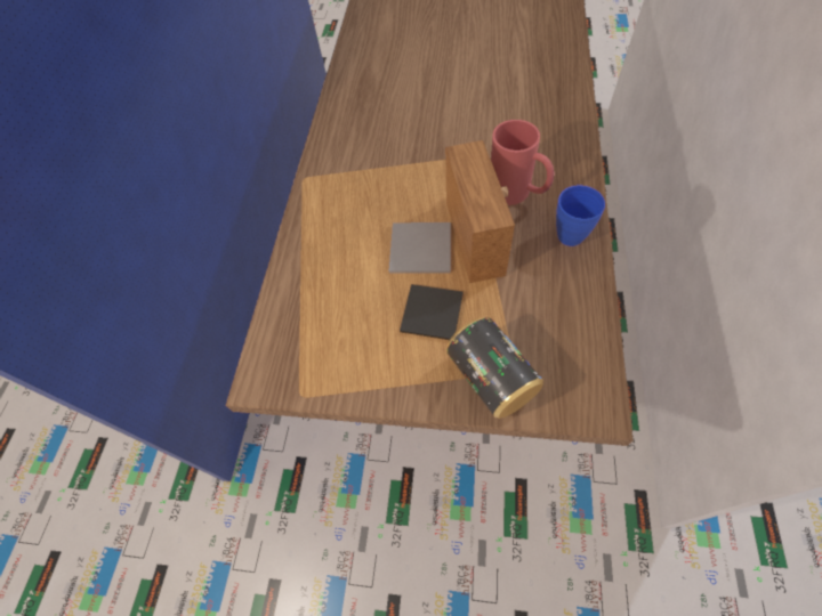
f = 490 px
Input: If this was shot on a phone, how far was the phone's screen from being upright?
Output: 60 degrees.
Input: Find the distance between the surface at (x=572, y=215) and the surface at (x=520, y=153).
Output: 5.1 inches.
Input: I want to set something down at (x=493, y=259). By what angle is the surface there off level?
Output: 90 degrees.
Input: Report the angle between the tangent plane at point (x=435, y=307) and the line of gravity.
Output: 90 degrees.
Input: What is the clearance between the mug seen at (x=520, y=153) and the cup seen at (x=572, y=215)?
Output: 1.3 inches.
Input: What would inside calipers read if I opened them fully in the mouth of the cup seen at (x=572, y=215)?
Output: 2.4 inches.
